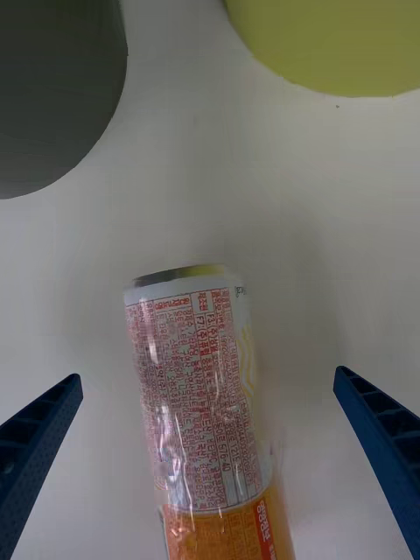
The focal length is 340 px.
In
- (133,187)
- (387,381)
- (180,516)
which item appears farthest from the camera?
(133,187)

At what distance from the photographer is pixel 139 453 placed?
0.178m

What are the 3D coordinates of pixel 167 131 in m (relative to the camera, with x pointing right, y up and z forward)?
(-0.022, 0.080, 0.182)

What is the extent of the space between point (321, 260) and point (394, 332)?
1.85 inches

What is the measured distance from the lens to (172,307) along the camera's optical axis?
0.124m

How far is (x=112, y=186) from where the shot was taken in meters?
0.187

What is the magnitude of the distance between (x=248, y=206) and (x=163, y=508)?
0.449 ft

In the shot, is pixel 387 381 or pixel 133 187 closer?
pixel 387 381

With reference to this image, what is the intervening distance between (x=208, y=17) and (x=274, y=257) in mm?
133

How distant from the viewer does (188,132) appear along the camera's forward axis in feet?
0.591

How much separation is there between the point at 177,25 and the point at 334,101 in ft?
0.310

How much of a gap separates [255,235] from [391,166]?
72 mm

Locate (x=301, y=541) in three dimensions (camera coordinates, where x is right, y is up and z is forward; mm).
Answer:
(44, -124, 162)

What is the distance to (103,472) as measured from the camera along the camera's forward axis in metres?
0.181

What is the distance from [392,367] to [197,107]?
0.162 m

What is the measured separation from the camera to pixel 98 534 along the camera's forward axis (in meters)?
0.181

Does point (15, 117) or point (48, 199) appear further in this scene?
point (48, 199)

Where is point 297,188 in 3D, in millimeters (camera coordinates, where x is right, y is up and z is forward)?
(44, 46, 169)

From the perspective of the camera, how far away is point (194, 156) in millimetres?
179

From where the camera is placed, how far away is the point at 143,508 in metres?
0.177

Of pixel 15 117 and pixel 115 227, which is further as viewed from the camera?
pixel 115 227

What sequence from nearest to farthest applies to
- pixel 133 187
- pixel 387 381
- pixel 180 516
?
pixel 180 516 < pixel 387 381 < pixel 133 187

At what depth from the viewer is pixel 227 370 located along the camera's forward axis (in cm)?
12.5
